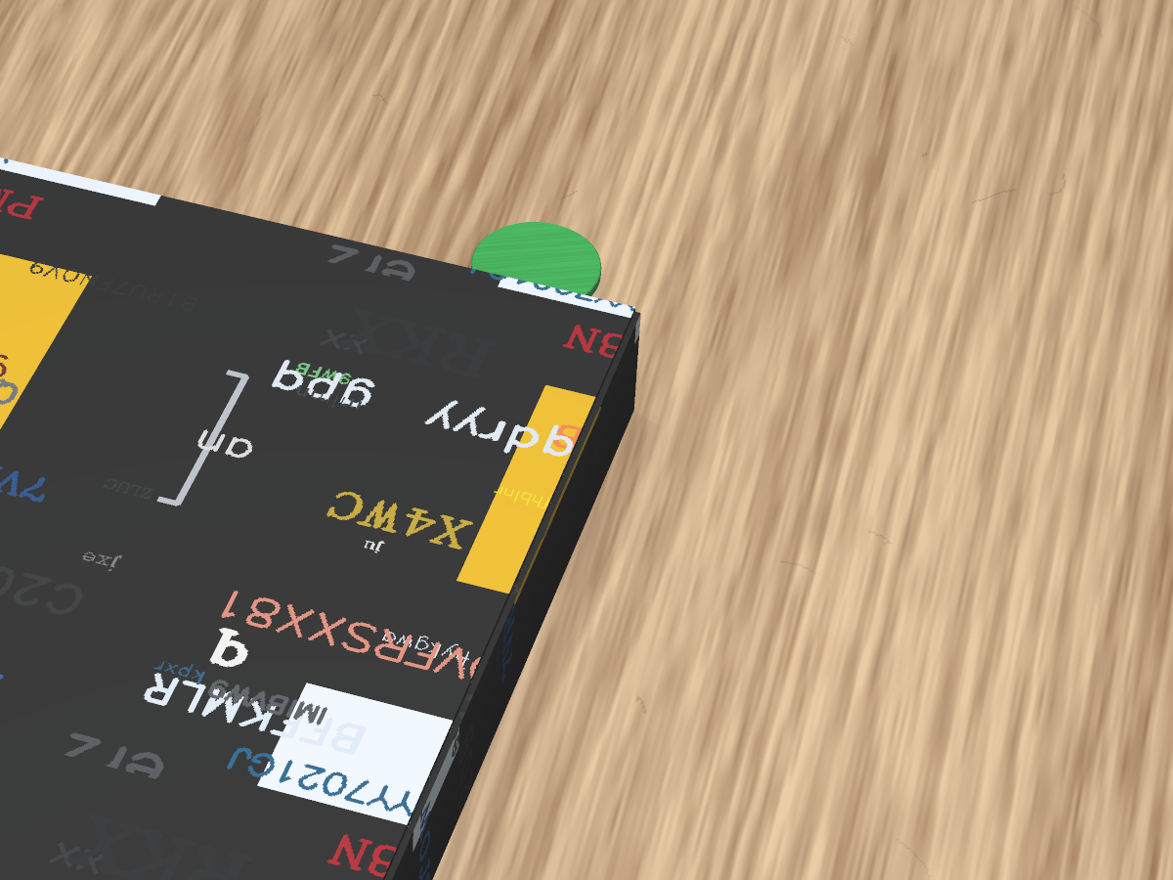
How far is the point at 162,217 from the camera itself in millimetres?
654

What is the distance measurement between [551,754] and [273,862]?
0.205 feet

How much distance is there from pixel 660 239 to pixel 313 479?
10.5cm

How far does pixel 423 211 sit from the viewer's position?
0.693 metres

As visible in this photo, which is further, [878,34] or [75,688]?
[878,34]

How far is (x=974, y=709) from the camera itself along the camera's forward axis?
24.19 inches

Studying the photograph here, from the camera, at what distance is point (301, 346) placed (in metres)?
0.633

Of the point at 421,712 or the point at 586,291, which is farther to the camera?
the point at 586,291

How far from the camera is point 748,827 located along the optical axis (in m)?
0.595

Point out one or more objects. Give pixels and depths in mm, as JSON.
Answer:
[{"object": "coin", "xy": [541, 256], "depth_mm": 683}]

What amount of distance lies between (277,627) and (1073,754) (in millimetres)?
125

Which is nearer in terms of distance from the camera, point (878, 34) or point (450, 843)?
point (450, 843)

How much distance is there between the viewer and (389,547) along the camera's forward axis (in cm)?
60.2

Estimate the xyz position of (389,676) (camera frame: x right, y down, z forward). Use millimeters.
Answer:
(-29, 35, 583)

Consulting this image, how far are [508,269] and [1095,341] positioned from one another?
0.102 meters

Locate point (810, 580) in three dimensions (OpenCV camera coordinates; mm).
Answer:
(36, 23, 633)

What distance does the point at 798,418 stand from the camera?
2.164 ft

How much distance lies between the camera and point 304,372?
0.629 m
